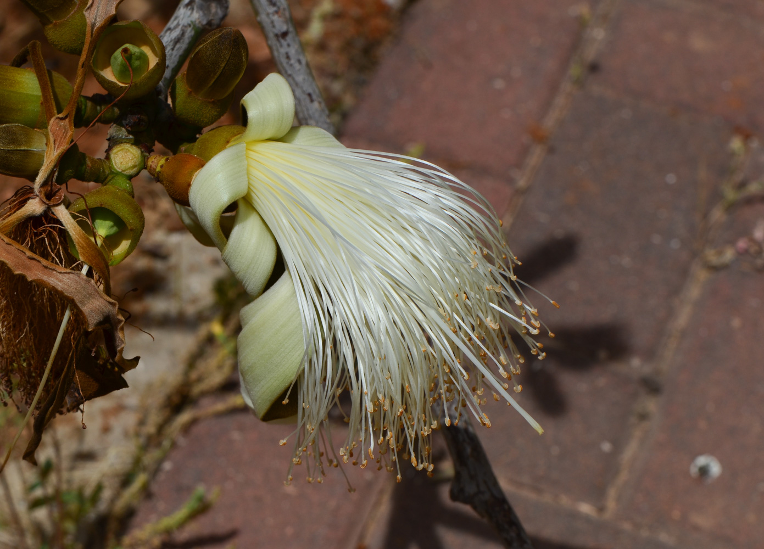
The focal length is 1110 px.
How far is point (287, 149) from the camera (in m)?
0.262
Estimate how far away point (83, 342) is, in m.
0.239
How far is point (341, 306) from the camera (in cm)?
26.8
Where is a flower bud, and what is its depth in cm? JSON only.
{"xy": [209, 78], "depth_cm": 25.1}
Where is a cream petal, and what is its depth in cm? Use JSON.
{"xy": [271, 347], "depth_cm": 25.1}
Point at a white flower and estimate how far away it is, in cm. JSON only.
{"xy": [361, 285], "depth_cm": 27.1}
